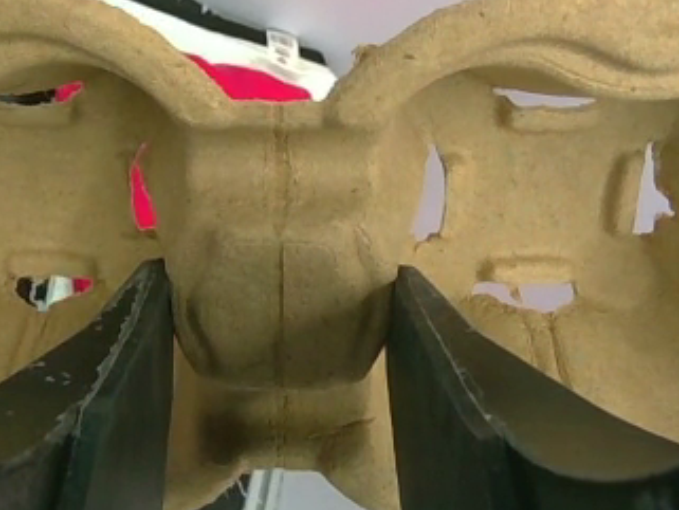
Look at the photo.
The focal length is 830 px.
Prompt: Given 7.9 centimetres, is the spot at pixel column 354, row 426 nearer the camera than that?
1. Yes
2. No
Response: 2. No

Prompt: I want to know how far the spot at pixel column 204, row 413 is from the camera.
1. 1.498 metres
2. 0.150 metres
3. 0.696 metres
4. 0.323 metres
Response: 2. 0.150 metres

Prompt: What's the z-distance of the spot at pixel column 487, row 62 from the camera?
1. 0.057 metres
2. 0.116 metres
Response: 2. 0.116 metres

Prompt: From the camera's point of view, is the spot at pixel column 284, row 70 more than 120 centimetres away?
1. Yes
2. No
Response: 2. No

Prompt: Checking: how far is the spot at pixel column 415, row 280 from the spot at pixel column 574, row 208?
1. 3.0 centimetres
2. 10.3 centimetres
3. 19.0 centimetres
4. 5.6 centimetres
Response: 4. 5.6 centimetres

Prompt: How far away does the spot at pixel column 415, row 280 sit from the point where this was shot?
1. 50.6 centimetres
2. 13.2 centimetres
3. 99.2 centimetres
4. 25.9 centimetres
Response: 2. 13.2 centimetres

